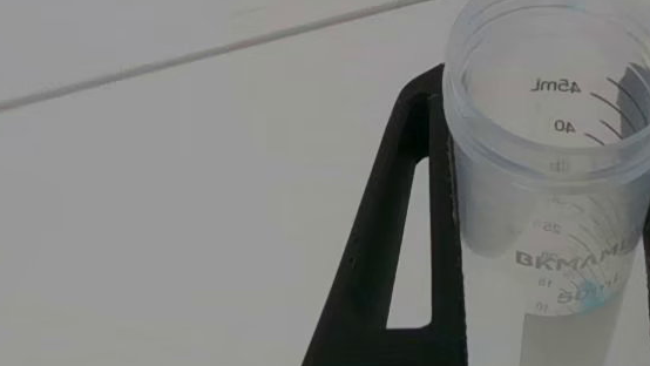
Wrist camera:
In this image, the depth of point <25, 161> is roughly 0.41 metres.
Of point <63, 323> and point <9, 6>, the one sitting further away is point <9, 6>.
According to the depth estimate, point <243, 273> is 0.36 metres from the camera.
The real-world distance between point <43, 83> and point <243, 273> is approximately 0.15 metres.
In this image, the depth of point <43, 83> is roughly 0.42 metres.
